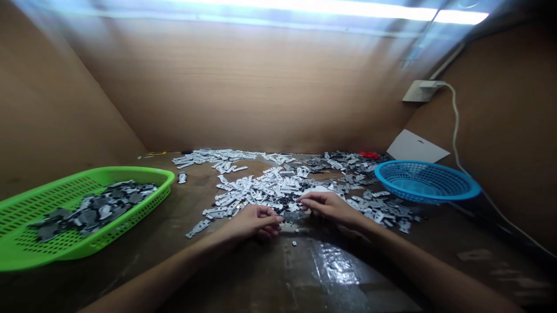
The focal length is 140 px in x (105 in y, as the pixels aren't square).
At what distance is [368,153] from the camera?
665 mm

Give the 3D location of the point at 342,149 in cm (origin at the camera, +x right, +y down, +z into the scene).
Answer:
(31.3, -4.4, 70.2)

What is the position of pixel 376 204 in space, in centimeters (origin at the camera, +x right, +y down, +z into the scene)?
(27.6, 19.0, 39.7)

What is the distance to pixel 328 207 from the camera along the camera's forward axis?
28.3cm

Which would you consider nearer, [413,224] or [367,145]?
[413,224]

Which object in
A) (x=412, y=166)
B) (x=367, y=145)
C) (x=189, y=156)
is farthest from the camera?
(x=367, y=145)

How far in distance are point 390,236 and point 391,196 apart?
0.846 ft

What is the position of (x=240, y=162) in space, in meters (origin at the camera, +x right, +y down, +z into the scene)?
(-0.182, 0.041, 0.608)

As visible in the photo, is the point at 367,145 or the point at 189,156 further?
the point at 367,145

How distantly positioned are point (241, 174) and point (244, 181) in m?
0.06

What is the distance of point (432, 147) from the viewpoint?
1.688 feet

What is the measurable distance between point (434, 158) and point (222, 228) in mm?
742

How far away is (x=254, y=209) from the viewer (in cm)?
29.6

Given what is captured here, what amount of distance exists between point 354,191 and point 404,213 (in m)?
0.13

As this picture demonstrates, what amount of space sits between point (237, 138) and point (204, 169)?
0.23 metres

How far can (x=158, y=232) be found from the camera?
31.3 centimetres

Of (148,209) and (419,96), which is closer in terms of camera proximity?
(148,209)

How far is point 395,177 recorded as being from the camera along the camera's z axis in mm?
527

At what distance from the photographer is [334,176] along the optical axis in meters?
0.54

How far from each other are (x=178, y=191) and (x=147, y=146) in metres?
0.41

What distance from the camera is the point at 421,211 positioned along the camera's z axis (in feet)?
1.28

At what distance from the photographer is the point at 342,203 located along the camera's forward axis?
0.947 feet

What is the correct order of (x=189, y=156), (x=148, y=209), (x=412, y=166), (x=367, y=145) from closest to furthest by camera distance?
(x=148, y=209), (x=412, y=166), (x=189, y=156), (x=367, y=145)
